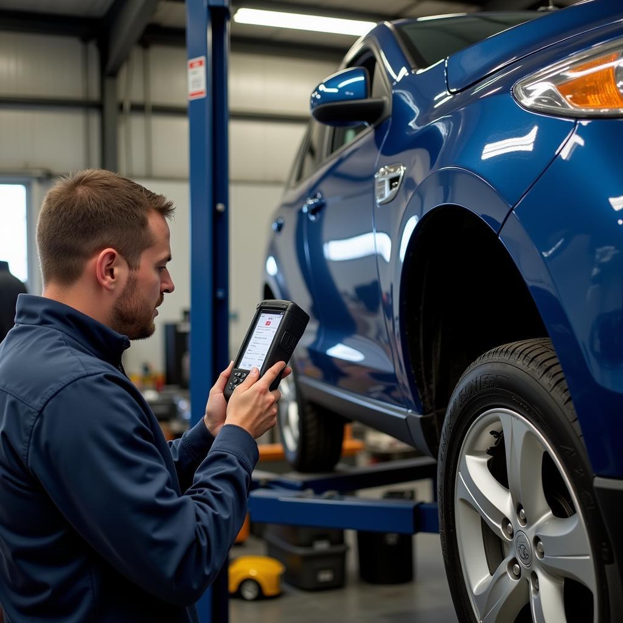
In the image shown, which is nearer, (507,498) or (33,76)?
(507,498)

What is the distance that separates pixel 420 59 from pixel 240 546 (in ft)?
11.8

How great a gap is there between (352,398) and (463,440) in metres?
0.89

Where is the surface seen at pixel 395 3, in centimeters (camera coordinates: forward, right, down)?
(968, 99, -361)

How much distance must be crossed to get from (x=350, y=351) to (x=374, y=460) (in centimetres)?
396

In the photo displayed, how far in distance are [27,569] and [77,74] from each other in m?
10.0

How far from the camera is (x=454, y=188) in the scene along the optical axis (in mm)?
1573

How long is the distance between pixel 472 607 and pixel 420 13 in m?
9.53

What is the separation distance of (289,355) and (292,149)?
32.1 ft

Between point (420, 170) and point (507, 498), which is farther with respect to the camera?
point (420, 170)

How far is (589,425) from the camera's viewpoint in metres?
1.20

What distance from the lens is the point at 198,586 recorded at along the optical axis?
1.16 meters

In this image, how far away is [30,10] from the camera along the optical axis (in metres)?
9.80

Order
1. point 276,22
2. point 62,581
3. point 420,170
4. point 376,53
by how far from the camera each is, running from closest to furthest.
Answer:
point 62,581 < point 420,170 < point 376,53 < point 276,22

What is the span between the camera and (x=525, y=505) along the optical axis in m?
1.41

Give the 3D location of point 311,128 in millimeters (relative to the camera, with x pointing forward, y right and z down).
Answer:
(3359, -1, -742)

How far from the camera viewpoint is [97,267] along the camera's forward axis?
4.19 feet

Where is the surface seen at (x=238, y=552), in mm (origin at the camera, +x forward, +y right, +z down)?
(4895, -430, 1424)

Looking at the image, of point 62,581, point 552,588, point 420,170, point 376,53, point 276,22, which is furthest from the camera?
point 276,22

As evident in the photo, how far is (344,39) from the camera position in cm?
1082

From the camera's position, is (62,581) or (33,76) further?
(33,76)

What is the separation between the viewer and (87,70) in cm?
1034

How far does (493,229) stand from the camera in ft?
4.65
